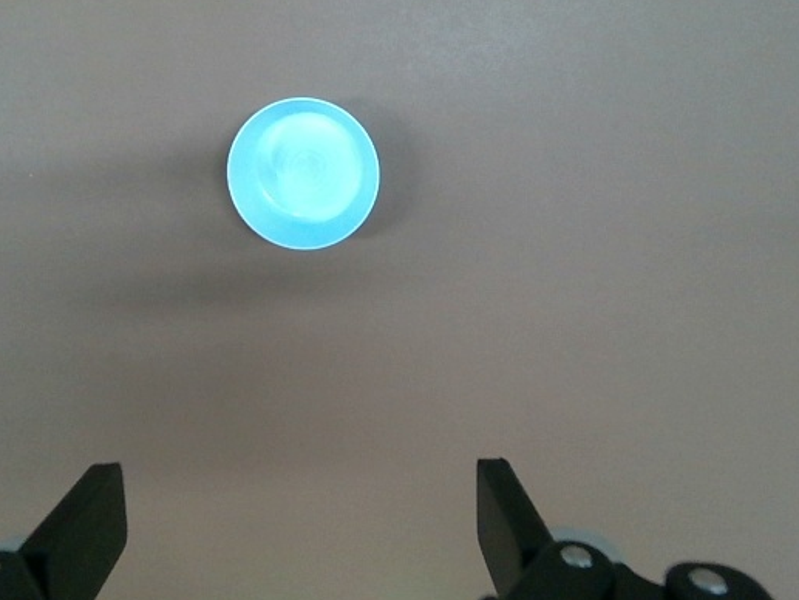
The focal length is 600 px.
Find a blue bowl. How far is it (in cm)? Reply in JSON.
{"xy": [303, 158], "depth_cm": 50.7}
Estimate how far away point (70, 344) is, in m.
0.566
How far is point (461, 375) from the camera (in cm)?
55.6
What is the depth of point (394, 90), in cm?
49.1
